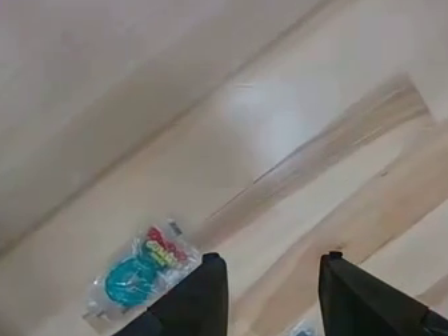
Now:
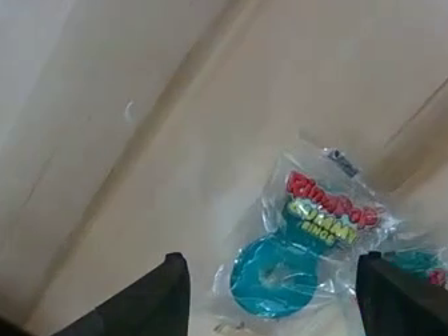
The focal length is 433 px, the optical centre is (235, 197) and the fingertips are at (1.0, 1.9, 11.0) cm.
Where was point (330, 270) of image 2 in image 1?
[159, 280]
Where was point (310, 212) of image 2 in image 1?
[155, 248]
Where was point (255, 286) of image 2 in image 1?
[119, 285]
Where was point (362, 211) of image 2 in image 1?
[180, 252]
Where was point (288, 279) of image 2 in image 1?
[137, 283]
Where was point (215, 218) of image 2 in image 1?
[106, 243]
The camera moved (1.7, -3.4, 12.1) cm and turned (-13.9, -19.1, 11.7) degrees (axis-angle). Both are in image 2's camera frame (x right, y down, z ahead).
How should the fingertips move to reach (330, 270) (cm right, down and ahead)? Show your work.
Same point in image 1: (159, 280)
Lens distortion: small
Corrected for the turn = (159, 280) rotated by (13.9, 19.1, -11.7) degrees = (312, 172)
Disparity in y = 172 − 270 = -98 px
Pixels from centre = 172 − 197 = -25 px
Depth = (focal length × move down − pixels from centre × move ahead) ÷ disparity = (433 × (-3.4) − (-25) × 12.1) ÷ (-98) = (-1472.2 − (-302.5)) ÷ (-98) = -1169.7 ÷ (-98) = 11.9 cm
Right of the camera = (x − centre x) × depth ÷ focal length = (330 − 235) × 11.9 ÷ 433 = 2.6 cm
Down from the camera = (y − centre y) × depth ÷ focal length = (270 − 197) × 11.9 ÷ 433 = 2.0 cm
Offset = (right, down, depth) − fingertips = (2.6, 2.0, 11.9) − (1.0, 1.9, 11.0) = (1.6, 0.1, 0.9) cm
Between the fingers? maybe
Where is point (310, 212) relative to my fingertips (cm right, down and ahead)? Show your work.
Same point in image 1: (155, 248)
Lens distortion: small
Corrected for the turn = (155, 248) rotated by (13.9, 19.1, -11.7) degrees = (302, 142)
Disparity in y = 142 − 212 = -70 px
Pixels from centre = 142 − 197 = -55 px
Depth = (focal length × move down − pixels from centre × move ahead) ÷ disparity = (433 × (-3.4) − (-55) × 12.1) ÷ (-70) = (-1472.2 − (-665.5)) ÷ (-70) = -806.7 ÷ (-70) = 11.5 cm
Right of the camera = (x − centre x) × depth ÷ focal length = (310 − 235) × 11.5 ÷ 433 = 2.0 cm
Down from the camera = (y − centre y) × depth ÷ focal length = (212 − 197) × 11.5 ÷ 433 = 0.4 cm
Offset = (right, down, depth) − fingertips = (2.0, 0.4, 11.5) − (1.0, 1.9, 11.0) = (1.0, -1.5, 0.5) cm
Between the fingers? maybe
